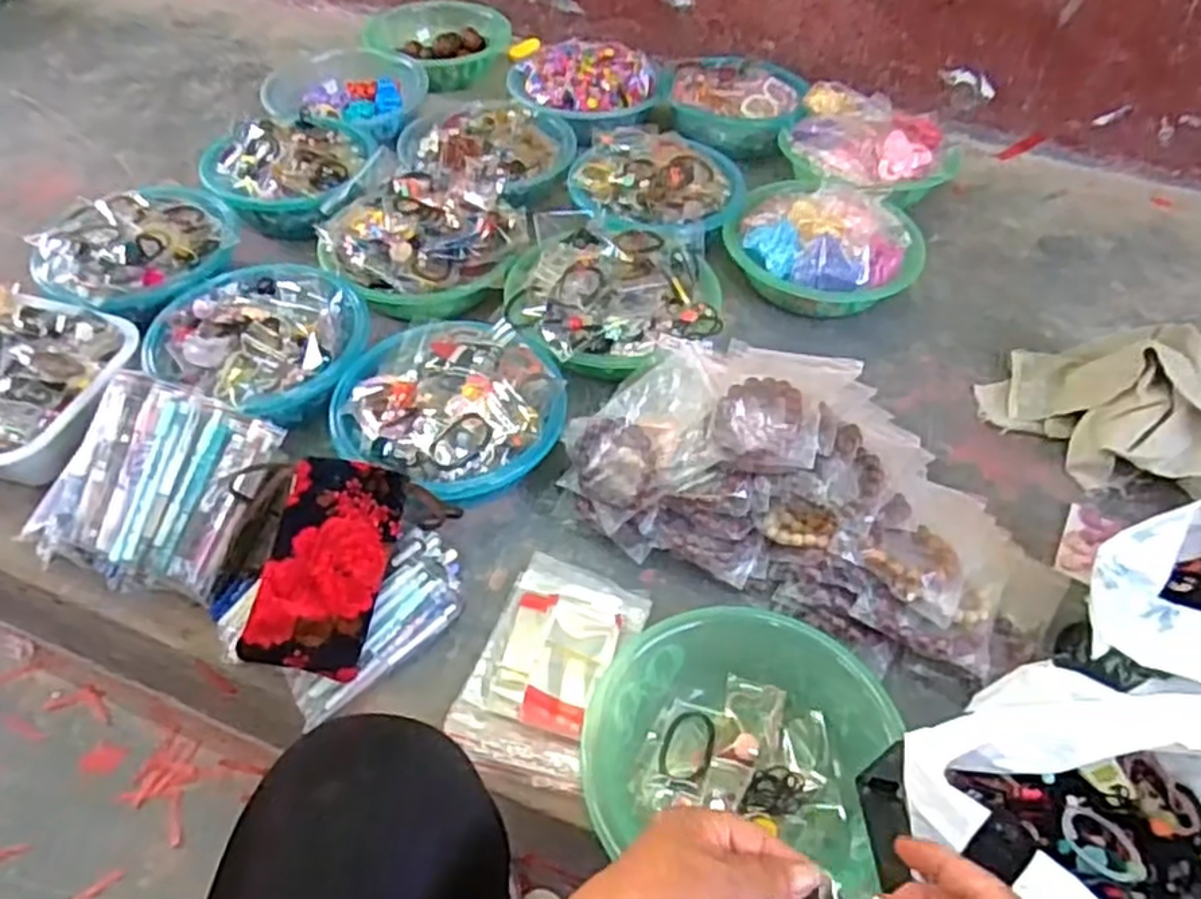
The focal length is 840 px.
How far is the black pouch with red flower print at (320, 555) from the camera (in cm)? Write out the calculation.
Edges: (359, 462), (292, 668)
Physical size: about 17.8 cm
Apparent size = sqrt((359 - 292)^2 + (668 - 462)^2) = 217 px
Depth = focal length * physical size / apparent size = 840 * 17.8 / 217 = 68.9 cm
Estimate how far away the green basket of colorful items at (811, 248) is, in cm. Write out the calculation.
Edges: (723, 242), (926, 259)
Physical size: about 25.2 cm
Apparent size = sqrt((926 - 723)^2 + (259 - 242)^2) = 204 px
Depth = focal length * physical size / apparent size = 840 * 25.2 / 204 = 103.8 cm
